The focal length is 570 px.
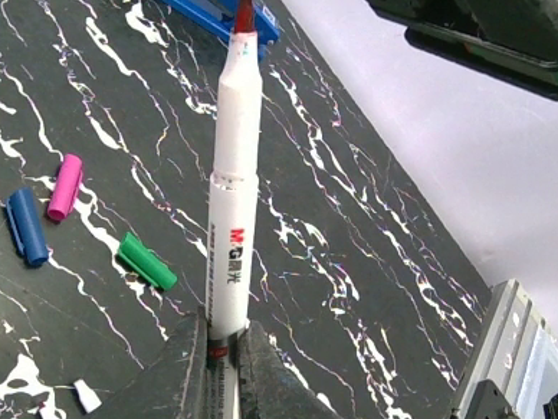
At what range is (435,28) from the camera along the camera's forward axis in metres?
0.139

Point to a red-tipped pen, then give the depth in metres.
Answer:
(230, 187), 0.113 metres

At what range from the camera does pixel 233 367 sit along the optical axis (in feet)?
0.449

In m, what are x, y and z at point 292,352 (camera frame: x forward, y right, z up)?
(0.393, 0.009, -0.100)

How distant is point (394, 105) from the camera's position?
689 mm

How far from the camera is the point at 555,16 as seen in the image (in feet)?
0.341

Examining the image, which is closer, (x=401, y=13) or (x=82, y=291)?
(x=401, y=13)

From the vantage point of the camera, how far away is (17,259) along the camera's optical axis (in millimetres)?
287

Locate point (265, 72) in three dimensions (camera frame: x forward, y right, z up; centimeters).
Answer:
(55.2, -1.4, 12.9)

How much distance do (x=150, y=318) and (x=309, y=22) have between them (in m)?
0.481

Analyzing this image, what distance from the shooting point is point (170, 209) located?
15.03 inches

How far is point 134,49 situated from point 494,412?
449mm

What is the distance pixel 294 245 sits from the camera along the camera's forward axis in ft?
1.491

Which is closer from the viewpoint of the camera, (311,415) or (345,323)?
(311,415)

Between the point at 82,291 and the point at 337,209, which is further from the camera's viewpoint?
the point at 337,209

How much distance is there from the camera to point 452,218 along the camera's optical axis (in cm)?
69.7

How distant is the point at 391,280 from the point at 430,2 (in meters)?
0.412

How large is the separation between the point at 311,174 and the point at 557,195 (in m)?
0.301
